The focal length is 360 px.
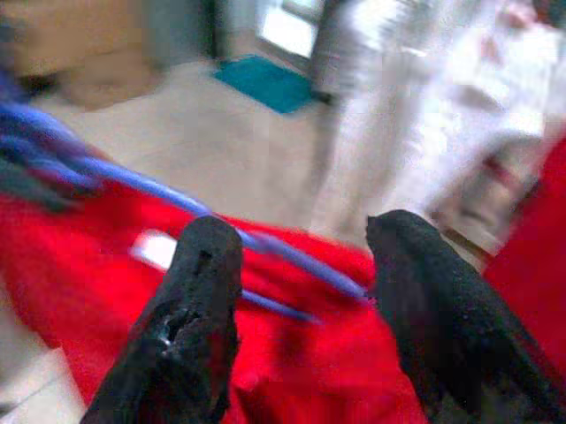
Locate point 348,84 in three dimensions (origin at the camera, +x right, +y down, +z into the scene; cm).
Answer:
(9.2, -17.5, 51.1)

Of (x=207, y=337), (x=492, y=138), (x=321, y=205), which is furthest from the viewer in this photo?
(x=321, y=205)

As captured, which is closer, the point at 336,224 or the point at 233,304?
the point at 233,304

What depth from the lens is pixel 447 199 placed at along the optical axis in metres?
0.51

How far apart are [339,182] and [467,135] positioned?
0.20 meters

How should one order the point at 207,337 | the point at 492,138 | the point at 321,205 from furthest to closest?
the point at 321,205, the point at 492,138, the point at 207,337

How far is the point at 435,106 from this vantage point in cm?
56.5

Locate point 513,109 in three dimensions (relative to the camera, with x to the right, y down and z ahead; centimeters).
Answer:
(26.4, -11.2, 41.1)

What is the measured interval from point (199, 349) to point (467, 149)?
503mm

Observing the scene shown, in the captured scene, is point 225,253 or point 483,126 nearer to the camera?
point 225,253

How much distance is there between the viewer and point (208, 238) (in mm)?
83

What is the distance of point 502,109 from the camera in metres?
0.43

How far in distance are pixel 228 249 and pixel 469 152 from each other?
47.5 centimetres

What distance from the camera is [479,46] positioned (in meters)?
0.49

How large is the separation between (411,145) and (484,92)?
18.6 centimetres

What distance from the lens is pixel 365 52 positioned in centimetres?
48.7

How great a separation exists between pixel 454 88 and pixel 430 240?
53.0 cm

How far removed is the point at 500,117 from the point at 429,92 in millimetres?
174

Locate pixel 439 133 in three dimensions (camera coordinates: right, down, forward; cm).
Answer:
(24.2, -11.3, 55.3)

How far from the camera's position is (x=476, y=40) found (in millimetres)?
502

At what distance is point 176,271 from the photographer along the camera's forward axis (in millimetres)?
72

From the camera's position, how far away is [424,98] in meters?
0.60

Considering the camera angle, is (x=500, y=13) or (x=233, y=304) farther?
(x=500, y=13)
